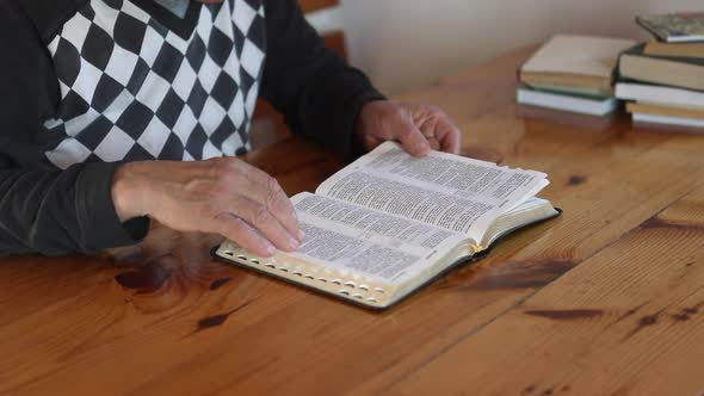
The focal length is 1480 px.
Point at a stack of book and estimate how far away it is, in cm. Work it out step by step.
Pixel: (572, 74)
Opposite edges: (517, 90), (634, 44)
Apparent span = sqrt((634 - 517)**2 + (90 - 44)**2) = 126 px
Physical span ~ 14.6 cm
Depth = focal length * physical span / apparent span = 1480 * 14.6 / 126 = 171.5 cm
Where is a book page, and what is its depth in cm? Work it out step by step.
Pixel: (434, 187)
Opposite edges: (327, 180), (542, 187)
Apparent span = sqrt((542 - 327)**2 + (187 - 180)**2) = 215 px
Physical span ~ 20.7 cm
Depth = focal length * physical span / apparent span = 1480 * 20.7 / 215 = 142.5 cm
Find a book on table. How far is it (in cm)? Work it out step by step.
Pixel: (400, 223)
Opposite edges: (216, 257), (548, 183)
Apparent span = sqrt((548 - 216)**2 + (257 - 183)**2) = 340 px
Physical span ~ 31.3 cm
Depth = focal length * physical span / apparent span = 1480 * 31.3 / 340 = 136.2 cm
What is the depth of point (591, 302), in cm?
125.6
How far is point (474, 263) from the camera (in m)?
1.33
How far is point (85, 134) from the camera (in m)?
1.52
